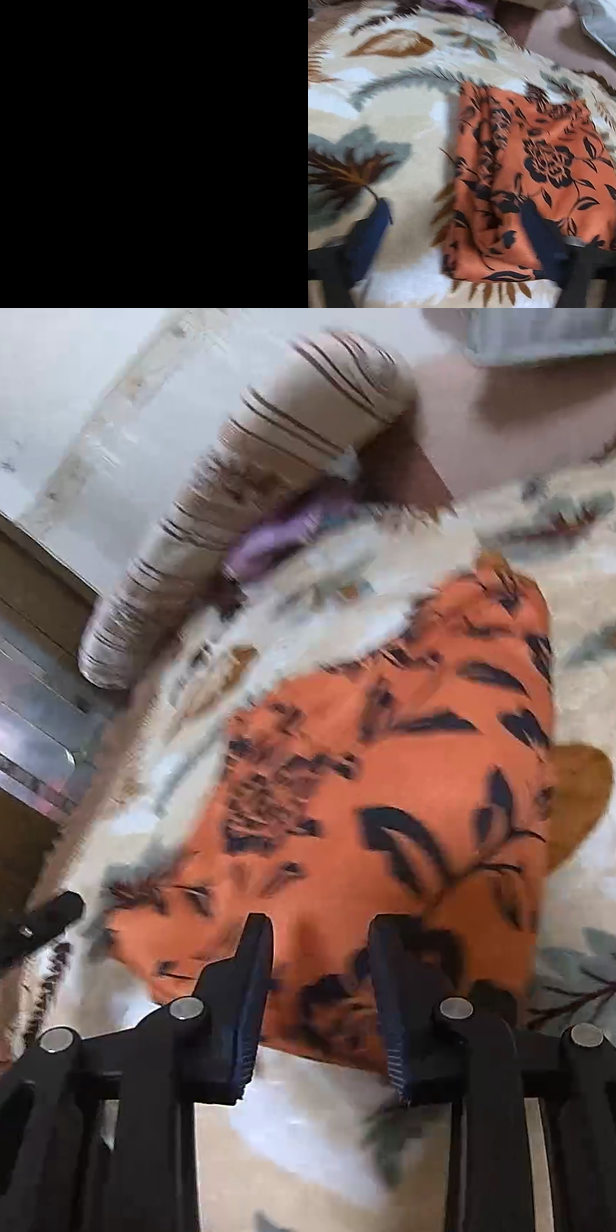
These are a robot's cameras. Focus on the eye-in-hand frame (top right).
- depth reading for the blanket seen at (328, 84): 24.4 cm
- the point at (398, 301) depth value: 13.6 cm
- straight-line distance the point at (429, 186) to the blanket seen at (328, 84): 21.9 cm
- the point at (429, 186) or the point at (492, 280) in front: the point at (492, 280)
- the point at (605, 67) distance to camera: 53.5 cm
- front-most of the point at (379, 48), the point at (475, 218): the point at (475, 218)
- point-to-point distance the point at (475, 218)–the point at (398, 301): 10.4 cm
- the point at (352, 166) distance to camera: 19.0 cm
